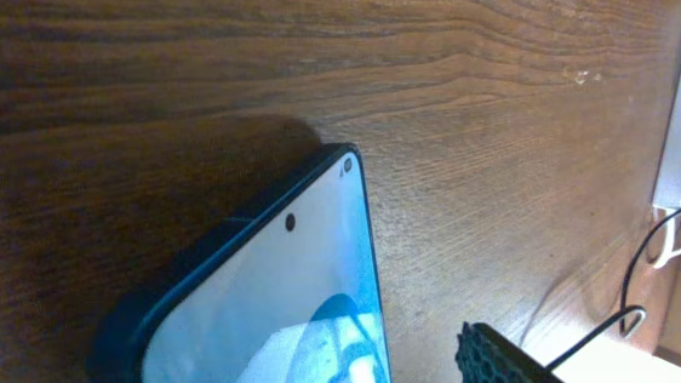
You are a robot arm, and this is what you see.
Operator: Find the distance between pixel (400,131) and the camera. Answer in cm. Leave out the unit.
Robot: 12.7
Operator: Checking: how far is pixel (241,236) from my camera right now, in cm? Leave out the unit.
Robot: 7.9
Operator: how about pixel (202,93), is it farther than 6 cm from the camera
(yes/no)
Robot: yes
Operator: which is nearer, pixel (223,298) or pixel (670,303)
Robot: pixel (223,298)
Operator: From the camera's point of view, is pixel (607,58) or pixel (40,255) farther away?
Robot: pixel (607,58)
